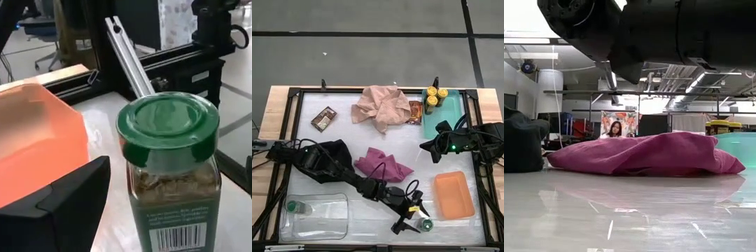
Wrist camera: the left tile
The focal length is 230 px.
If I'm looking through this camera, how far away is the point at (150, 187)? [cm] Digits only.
10.0
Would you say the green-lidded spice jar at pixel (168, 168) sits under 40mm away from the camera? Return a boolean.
False
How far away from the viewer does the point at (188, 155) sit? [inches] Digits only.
3.4
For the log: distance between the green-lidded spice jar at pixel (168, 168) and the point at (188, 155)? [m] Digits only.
0.010
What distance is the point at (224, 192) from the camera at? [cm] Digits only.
18.2
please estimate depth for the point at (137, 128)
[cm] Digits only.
9.4
